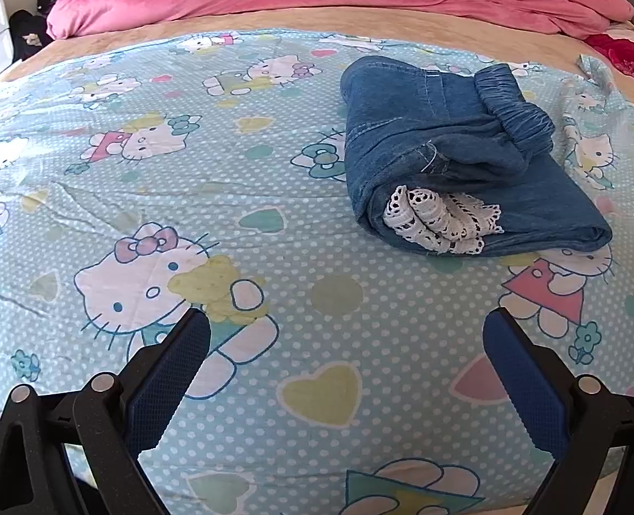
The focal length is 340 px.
- pixel (180,142) observed depth: 266 millimeters
- est. distance pixel (180,142) to pixel (491,81): 265 millimeters
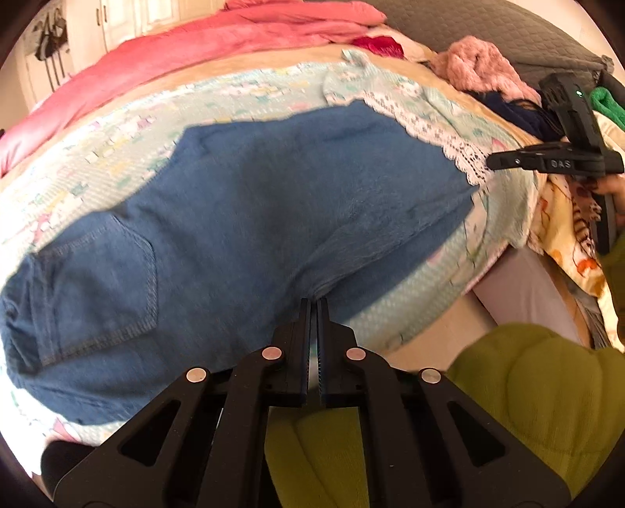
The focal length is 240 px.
- pixel (283,336) observed depth: 89 millimeters
- est. distance pixel (246,127) to pixel (233,145): 37 millimeters
